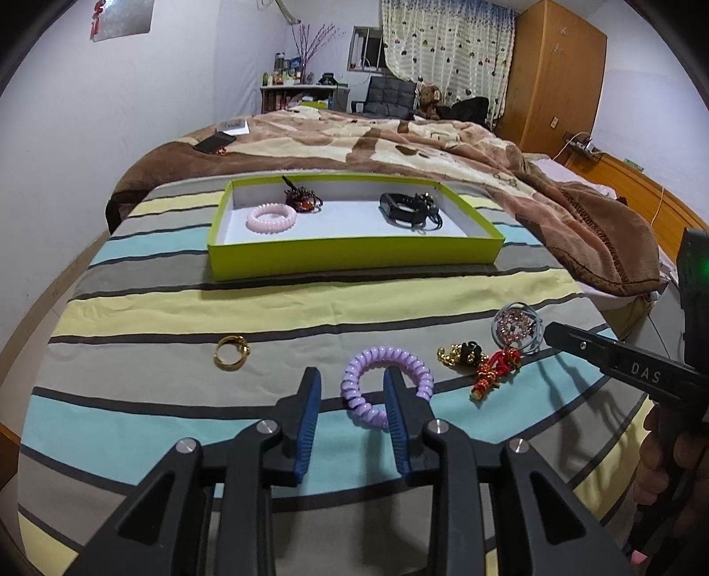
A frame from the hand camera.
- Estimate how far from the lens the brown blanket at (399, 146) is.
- Around 79.9 cm
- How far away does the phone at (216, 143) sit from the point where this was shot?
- Around 67.1 cm
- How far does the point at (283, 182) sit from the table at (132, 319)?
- Around 22.5 cm
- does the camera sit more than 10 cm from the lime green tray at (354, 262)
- Yes
